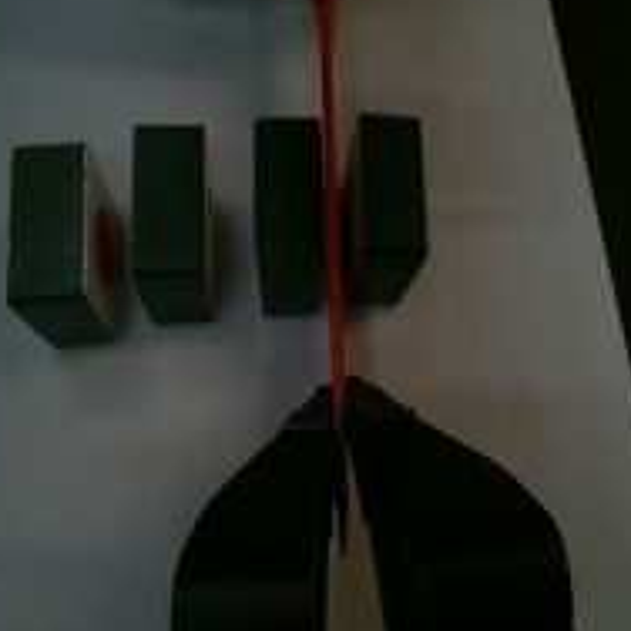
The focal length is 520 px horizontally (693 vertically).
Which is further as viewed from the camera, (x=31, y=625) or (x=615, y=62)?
(x=615, y=62)

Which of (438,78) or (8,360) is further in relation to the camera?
(438,78)

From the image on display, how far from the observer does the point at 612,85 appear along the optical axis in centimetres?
20.7

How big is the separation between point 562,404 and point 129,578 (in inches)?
5.72

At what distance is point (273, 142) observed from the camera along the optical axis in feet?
0.47

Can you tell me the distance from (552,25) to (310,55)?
101 millimetres

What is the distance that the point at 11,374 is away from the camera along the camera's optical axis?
0.531 ft

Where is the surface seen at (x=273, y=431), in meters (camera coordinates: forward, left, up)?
(0.164, 0.013, -0.028)

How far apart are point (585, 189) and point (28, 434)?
204 millimetres

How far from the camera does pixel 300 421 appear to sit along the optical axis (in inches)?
4.58

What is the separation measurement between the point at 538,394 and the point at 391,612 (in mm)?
95

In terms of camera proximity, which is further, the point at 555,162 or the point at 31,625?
the point at 555,162

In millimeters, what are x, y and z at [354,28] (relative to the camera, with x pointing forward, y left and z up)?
(202, -15, 83)

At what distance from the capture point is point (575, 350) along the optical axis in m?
0.18

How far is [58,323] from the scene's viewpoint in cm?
14.6

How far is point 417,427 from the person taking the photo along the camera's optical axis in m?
0.11

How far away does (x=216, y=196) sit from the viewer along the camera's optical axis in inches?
7.12

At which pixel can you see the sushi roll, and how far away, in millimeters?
(176, 223), 139 millimeters
